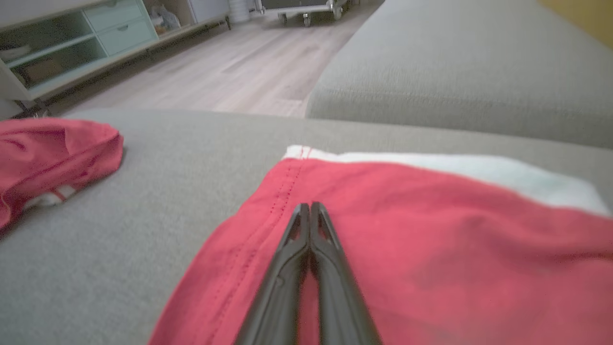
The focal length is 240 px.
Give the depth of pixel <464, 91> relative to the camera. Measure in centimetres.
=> About 34.4 cm.
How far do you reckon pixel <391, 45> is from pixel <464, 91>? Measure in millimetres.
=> Looks like 186 mm.
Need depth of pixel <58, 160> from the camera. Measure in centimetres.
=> About 18.9 cm from the camera.
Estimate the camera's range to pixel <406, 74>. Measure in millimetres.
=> 383 mm.
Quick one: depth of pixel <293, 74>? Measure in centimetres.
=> It's about 137.1 cm away.
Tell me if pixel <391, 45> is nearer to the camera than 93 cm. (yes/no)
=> yes
